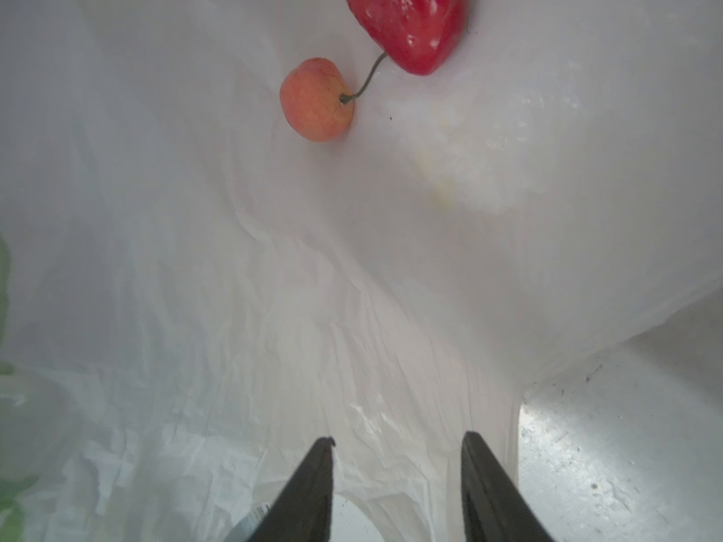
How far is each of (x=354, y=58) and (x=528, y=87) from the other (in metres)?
0.100

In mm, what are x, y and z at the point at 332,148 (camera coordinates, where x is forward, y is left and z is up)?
(201, 18, 75)

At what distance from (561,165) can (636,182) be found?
25 mm

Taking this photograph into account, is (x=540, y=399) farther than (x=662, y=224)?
Yes

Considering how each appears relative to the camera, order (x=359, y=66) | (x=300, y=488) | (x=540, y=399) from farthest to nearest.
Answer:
(x=359, y=66)
(x=540, y=399)
(x=300, y=488)

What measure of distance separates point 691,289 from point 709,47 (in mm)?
70

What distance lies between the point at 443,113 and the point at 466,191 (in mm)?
39

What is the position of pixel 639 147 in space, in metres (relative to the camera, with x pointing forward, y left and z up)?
(0.104, -0.097, 0.040)

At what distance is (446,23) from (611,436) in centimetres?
17.4

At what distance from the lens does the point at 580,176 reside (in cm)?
11.7

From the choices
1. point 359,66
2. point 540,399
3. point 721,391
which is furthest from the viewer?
point 359,66

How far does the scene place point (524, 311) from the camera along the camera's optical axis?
0.437 feet

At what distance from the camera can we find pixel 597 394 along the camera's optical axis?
12.0 centimetres

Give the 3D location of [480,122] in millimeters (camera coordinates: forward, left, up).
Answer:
(139, -54, 64)

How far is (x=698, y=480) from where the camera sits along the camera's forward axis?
103 millimetres

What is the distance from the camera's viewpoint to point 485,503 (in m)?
0.069

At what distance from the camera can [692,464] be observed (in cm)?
10.4

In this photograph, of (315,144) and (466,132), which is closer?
(466,132)

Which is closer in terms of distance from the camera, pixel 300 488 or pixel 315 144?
pixel 300 488

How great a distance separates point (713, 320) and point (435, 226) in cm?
10.4

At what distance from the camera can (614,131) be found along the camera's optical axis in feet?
0.355

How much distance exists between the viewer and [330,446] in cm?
9.1

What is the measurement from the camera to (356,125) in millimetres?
185
